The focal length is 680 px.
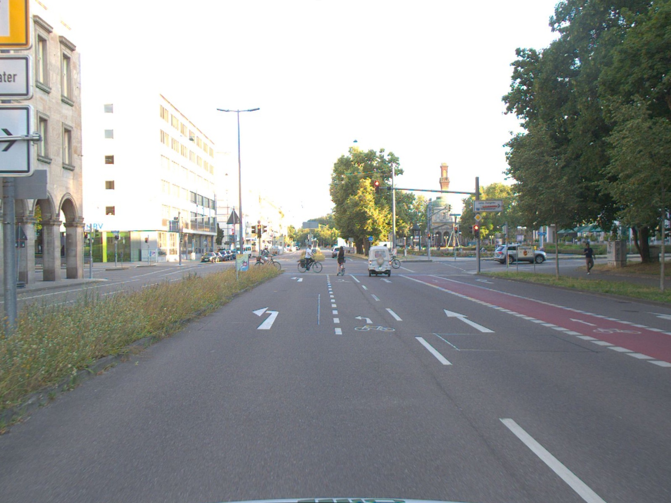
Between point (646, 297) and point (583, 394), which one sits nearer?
point (583, 394)

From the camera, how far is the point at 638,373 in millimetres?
8858

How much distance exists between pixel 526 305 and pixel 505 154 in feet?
78.4

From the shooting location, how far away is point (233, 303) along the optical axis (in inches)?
746

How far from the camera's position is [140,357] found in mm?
9648

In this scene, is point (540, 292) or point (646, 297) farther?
point (540, 292)

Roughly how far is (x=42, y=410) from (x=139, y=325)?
12.2 feet

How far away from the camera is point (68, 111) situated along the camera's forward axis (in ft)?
135

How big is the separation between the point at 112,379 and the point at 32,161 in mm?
2615

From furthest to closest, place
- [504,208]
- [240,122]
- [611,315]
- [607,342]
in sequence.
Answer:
[504,208] > [240,122] > [611,315] > [607,342]

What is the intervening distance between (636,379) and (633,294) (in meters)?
15.1

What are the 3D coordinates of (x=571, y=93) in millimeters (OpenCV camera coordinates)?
(11873, -7572, 34419)

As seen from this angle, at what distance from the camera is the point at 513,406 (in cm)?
685

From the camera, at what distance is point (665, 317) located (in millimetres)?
16251

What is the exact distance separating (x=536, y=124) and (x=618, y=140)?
15043 millimetres

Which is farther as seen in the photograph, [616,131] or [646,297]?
[616,131]

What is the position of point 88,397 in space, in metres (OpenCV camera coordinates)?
(-2.60, 1.47, 7.07)

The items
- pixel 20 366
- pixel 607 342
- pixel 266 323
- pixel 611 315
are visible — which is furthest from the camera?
pixel 611 315

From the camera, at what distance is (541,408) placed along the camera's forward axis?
6.85 metres

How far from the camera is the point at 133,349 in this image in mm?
9441

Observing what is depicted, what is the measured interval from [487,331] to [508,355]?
2.98 m

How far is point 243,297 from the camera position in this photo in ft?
70.7

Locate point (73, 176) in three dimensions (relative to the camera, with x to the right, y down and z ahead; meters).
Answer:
(-16.39, -4.46, 41.89)
